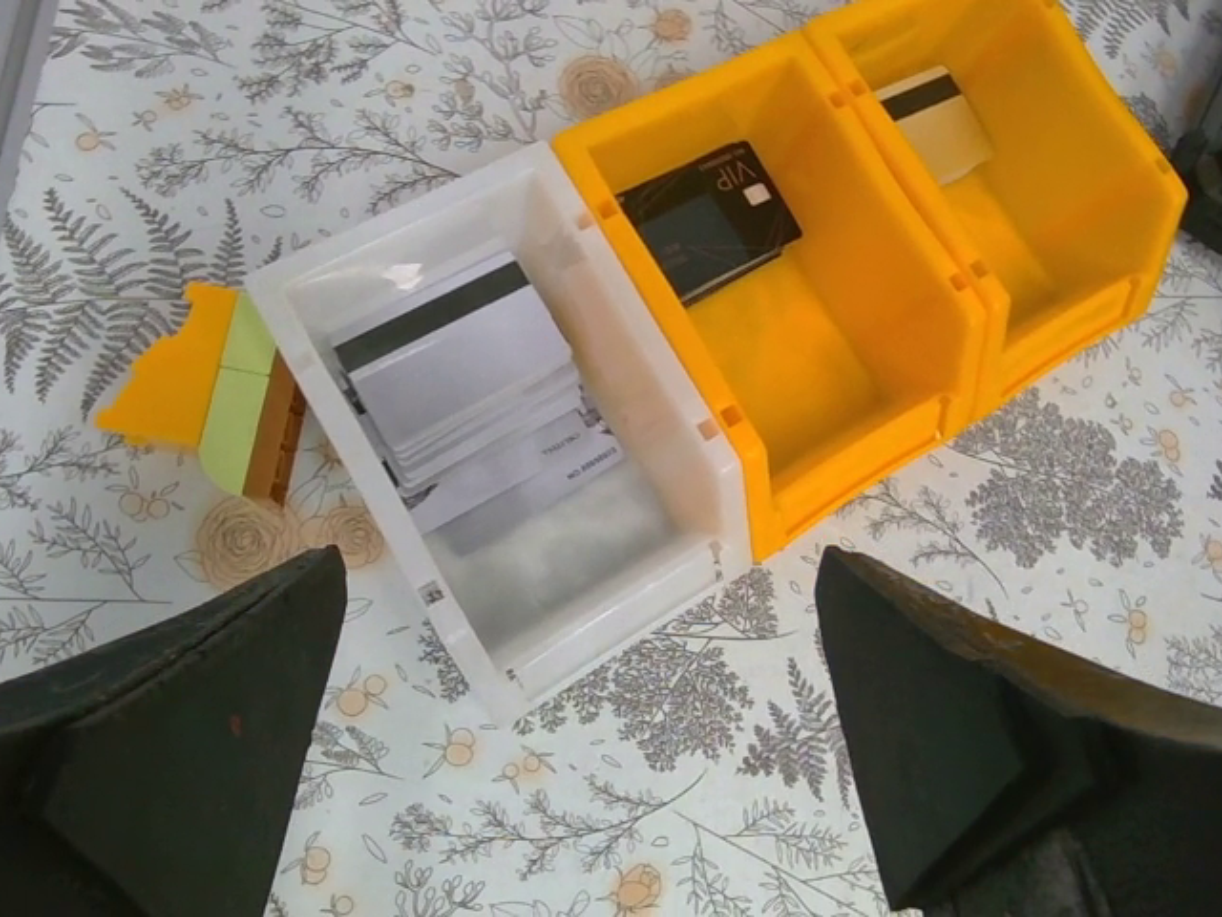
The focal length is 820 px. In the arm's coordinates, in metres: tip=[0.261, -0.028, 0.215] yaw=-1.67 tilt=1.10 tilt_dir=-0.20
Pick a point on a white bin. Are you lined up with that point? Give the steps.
White bin: pixel (541, 602)
Going straight down, the gripper lands at: (506, 614)
Gap right in the picture ~ 0.015 m
Gap up in the picture ~ 0.004 m
Picture right, in the arm's axes = (cos(yaw), sin(yaw)) = (cos(-1.67), sin(-1.67)) = (-0.099, -0.995)
Picture up, in the arm's axes = (-sin(yaw), cos(yaw)) = (0.995, -0.099)
Move = gap right * picture right + gap up * picture up = 0.015 * (-0.099, -0.995) + 0.004 * (0.995, -0.099) = (0.002, -0.015) m
New position = tip + move = (0.261, -0.028) + (0.002, -0.015) = (0.263, -0.043) m
Distance to move = sqrt(0.002**2 + (-0.015)**2) = 0.015 m
Lined up (within 0.02 m)? 0.015 < 0.02, so yes
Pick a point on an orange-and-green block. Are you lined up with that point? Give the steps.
Orange-and-green block: pixel (209, 400)
Going straight down, the gripper lands at: (506, 614)
Gap right in the picture ~ -0.117 m
Gap up in the picture ~ 0.078 m
Picture right, in the arm's axes = (cos(yaw), sin(yaw)) = (cos(-1.67), sin(-1.67)) = (-0.099, -0.995)
Picture up, in the arm's axes = (-sin(yaw), cos(yaw)) = (0.995, -0.099)
Move = gap right * picture right + gap up * picture up = -0.117 * (-0.099, -0.995) + 0.078 * (0.995, -0.099) = (0.089, 0.109) m
New position = tip + move = (0.261, -0.028) + (0.089, 0.109) = (0.350, 0.081) m
Distance to move = sqrt(0.089**2 + 0.109**2) = 0.141 m
Lined up (within 0.02 m)? 0.141 >= 0.02, so no
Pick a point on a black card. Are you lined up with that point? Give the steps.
Black card: pixel (709, 214)
Going straight down, the gripper lands at: (506, 614)
Gap right in the picture ~ 0.085 m
Gap up in the picture ~ 0.176 m
Picture right, in the arm's axes = (cos(yaw), sin(yaw)) = (cos(-1.67), sin(-1.67)) = (-0.099, -0.995)
Picture up, in the arm's axes = (-sin(yaw), cos(yaw)) = (0.995, -0.099)
Move = gap right * picture right + gap up * picture up = 0.085 * (-0.099, -0.995) + 0.176 * (0.995, -0.099) = (0.167, -0.102) m
New position = tip + move = (0.261, -0.028) + (0.167, -0.102) = (0.428, -0.130) m
Distance to move = sqrt(0.167**2 + (-0.102)**2) = 0.196 m
Lined up (within 0.02 m)? 0.196 >= 0.02, so no
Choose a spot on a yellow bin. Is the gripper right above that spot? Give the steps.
Yellow bin: pixel (833, 348)
Going straight down, the gripper lands at: (506, 614)
Gap right in the picture ~ 0.151 m
Gap up in the picture ~ 0.125 m
Picture right, in the arm's axes = (cos(yaw), sin(yaw)) = (cos(-1.67), sin(-1.67)) = (-0.099, -0.995)
Picture up, in the arm's axes = (-sin(yaw), cos(yaw)) = (0.995, -0.099)
Move = gap right * picture right + gap up * picture up = 0.151 * (-0.099, -0.995) + 0.125 * (0.995, -0.099) = (0.109, -0.163) m
New position = tip + move = (0.261, -0.028) + (0.109, -0.163) = (0.370, -0.191) m
Distance to move = sqrt(0.109**2 + (-0.163)**2) = 0.196 m
Lined up (within 0.02 m)? 0.196 >= 0.02, so no
